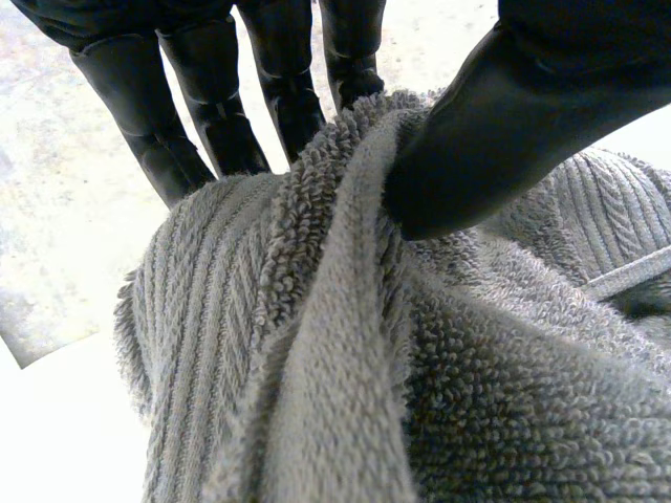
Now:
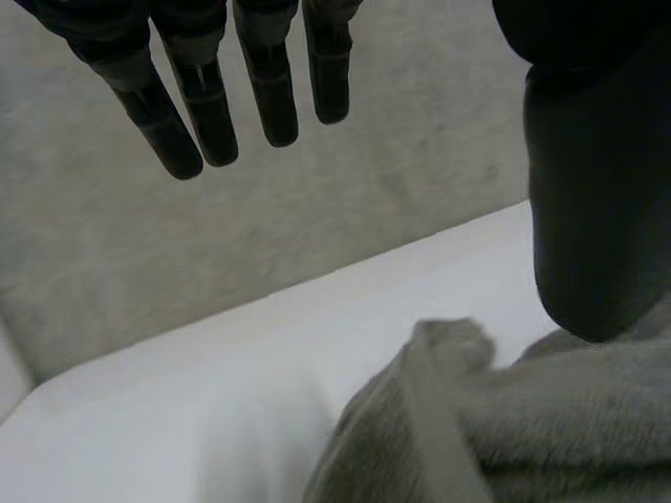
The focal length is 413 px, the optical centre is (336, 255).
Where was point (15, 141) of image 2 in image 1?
out of view
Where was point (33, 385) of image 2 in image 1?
[21, 366]
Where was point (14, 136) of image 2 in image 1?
out of view
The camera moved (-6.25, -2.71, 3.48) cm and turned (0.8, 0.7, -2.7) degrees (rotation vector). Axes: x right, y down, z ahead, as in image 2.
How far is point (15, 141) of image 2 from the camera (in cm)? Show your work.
Match in image 1: out of view, so can't triangulate
Depth by eye ≈ 52.1 cm
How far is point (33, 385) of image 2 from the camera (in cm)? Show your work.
Match in image 1: (21, 366)
Lens distortion: small
Without the rotation = (21, 366) rotated by (-0.8, -0.7, 2.7) degrees = (7, 358)
Disparity in y = 358 − 385 = -27 px
Pixels from centre = 358 − 255 = 103 px
Depth = (focal length × move down − pixels from centre × move ahead) ÷ disparity = (413 × (-2.71) − 103 × 3.48) ÷ (-27) = (-1119.23 − 358.44) ÷ (-27) = -1477.67 ÷ (-27) = 54.7 cm
